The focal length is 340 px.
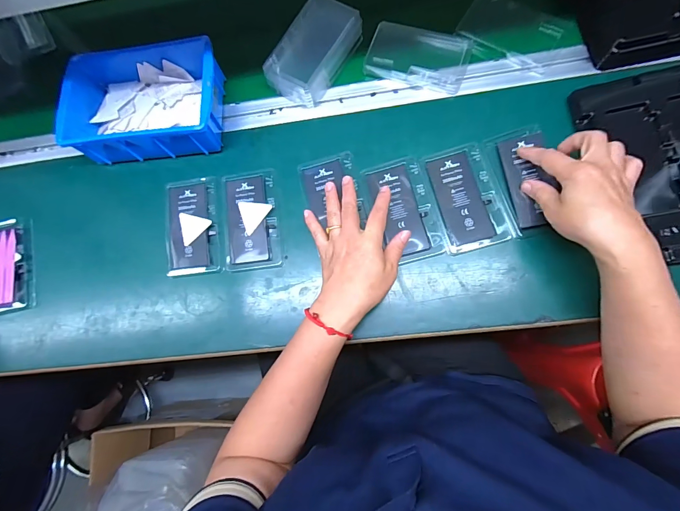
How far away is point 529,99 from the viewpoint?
0.45 m

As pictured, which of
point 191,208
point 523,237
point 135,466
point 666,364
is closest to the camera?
point 666,364

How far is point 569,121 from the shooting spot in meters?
0.43

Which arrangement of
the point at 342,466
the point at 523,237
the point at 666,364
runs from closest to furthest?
the point at 342,466
the point at 666,364
the point at 523,237

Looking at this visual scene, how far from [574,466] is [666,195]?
0.33m

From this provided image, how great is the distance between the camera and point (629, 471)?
22.7 centimetres

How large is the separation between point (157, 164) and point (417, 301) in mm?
400

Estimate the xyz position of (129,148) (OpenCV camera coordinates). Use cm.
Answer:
(-27.4, -13.8, 44.2)

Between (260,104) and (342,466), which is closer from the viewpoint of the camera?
(342,466)

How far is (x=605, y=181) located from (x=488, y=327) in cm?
18.6

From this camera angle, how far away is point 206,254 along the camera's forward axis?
440 millimetres

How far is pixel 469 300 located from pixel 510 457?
18.5 centimetres

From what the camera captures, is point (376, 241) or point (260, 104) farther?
point (260, 104)

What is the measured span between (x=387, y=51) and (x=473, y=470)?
0.49m

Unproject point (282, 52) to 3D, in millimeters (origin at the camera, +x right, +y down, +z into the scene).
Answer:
(-76, -266, 453)

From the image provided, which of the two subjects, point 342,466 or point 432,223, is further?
point 432,223

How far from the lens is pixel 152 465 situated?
2.024 ft

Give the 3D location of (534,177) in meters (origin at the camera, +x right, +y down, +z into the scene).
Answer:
(0.228, -0.091, 0.413)

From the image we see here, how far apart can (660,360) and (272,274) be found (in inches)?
15.60

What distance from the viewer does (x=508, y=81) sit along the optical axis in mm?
459

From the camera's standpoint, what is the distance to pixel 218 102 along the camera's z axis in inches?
18.15

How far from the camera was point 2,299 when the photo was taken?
0.45 m

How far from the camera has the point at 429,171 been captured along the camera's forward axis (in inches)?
17.01
